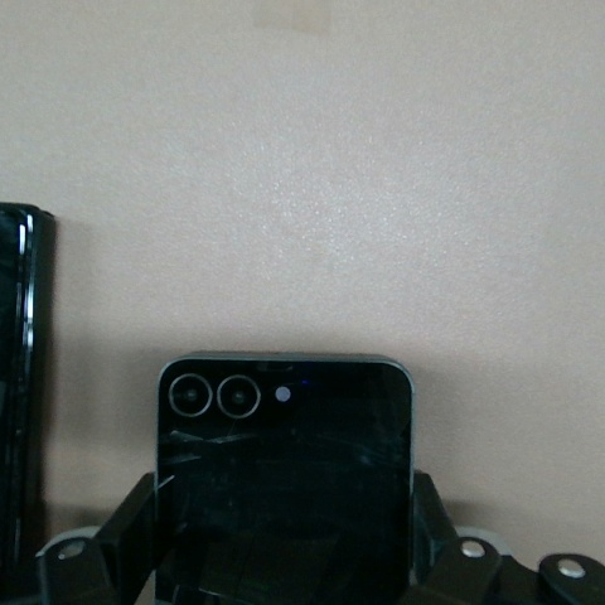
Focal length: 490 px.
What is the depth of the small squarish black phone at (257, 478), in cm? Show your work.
Actual size ~ 6.8 cm
Edge pixels: (156, 477), (411, 481)
Size in the image = sqrt((411 - 156)**2 + (481 - 477)**2) = 255 px
Depth = focal length * actual size / size in the image = 490 * 6.8 / 255 = 13.1 cm
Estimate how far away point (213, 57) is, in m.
0.15
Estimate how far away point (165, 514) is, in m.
0.13
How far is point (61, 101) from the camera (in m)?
0.15
